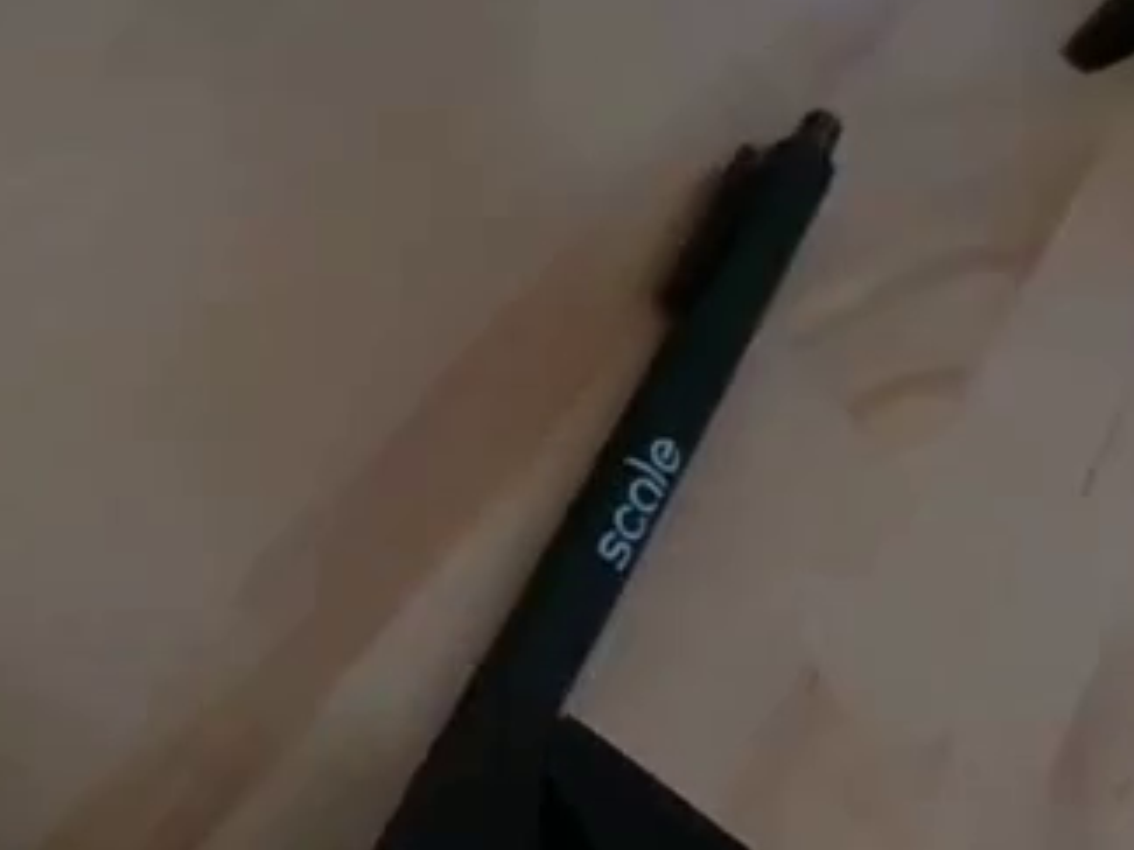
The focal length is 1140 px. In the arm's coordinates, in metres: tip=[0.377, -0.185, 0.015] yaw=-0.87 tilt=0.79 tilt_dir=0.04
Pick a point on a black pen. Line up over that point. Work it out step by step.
Black pen: pixel (652, 428)
Going straight down, the gripper lands at: (444, 786)
Offset right in the picture ~ 0.025 m
Offset up in the picture ~ 0.043 m
Picture right, in the arm's axes = (cos(yaw), sin(yaw)) = (cos(-0.87), sin(-0.87)) = (0.645, -0.764)
Picture up, in the arm's axes = (-sin(yaw), cos(yaw)) = (0.764, 0.645)
Move = offset right * picture right + offset up * picture up = 0.025 * (0.645, -0.764) + 0.043 * (0.764, 0.645) = (0.049, 0.009) m
Target = tip + move = (0.377, -0.185) + (0.049, 0.009) = (0.426, -0.176) m
Distance to move = sqrt(0.049**2 + 0.009**2) = 0.050 m
Lined up before the move (within 0.02 m)? 0.050 >= 0.02, so no
